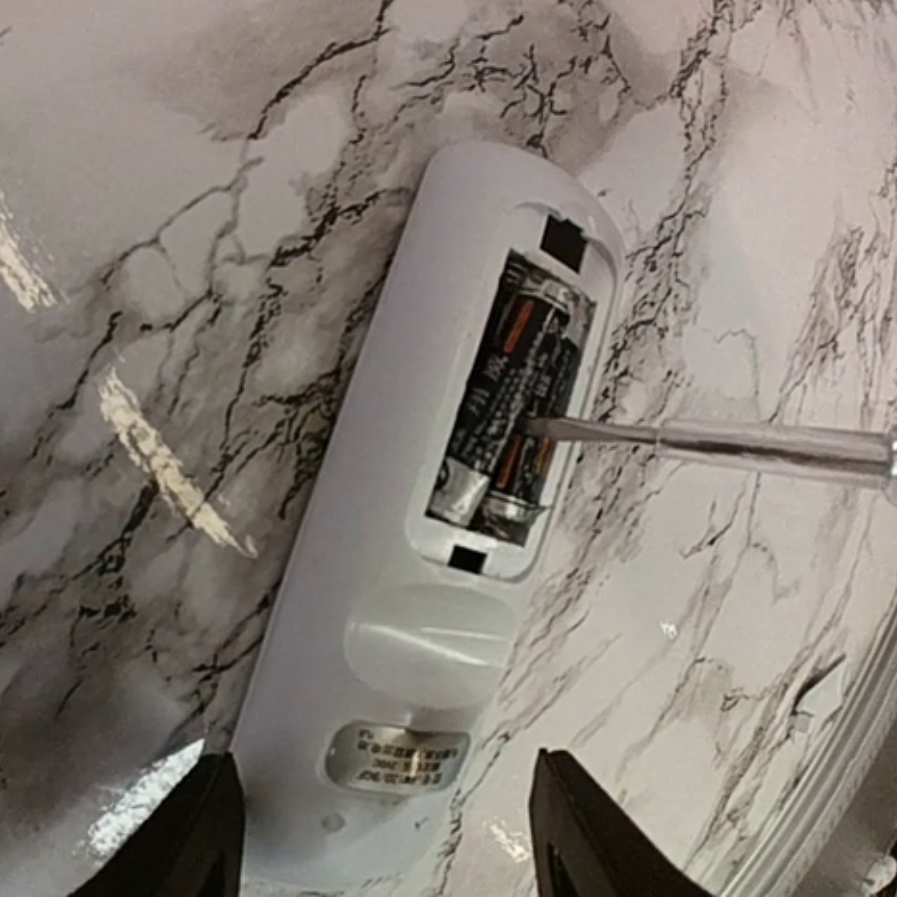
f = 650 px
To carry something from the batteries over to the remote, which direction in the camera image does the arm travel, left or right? Left.
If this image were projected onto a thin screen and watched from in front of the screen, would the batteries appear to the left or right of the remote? Right.
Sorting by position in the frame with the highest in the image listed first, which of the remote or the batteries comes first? The batteries.
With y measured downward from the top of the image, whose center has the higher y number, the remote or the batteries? The remote.
